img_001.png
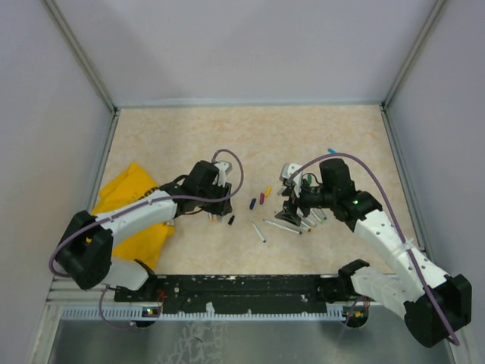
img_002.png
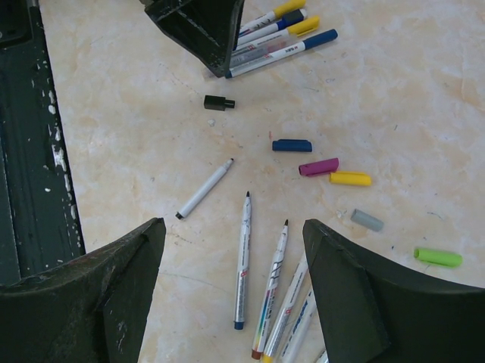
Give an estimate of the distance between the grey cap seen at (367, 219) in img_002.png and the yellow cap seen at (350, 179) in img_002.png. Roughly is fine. They're about 2 inches apart.
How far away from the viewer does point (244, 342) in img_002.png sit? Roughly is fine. Roughly 11 inches from the viewpoint.
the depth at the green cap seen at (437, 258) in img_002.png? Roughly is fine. Looks like 11 inches.
